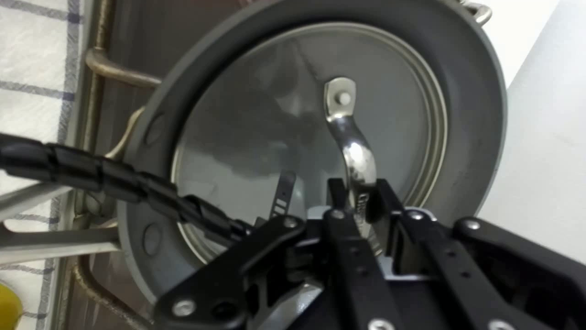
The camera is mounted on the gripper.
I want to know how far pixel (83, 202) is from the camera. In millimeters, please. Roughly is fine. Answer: 202 mm
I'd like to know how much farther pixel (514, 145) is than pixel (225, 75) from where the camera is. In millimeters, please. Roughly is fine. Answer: 134 mm
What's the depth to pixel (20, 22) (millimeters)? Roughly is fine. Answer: 150 mm
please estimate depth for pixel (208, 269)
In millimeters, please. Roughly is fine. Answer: 95 mm
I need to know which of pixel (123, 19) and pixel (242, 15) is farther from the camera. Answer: pixel (123, 19)
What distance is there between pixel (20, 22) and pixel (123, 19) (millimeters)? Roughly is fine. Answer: 42 mm
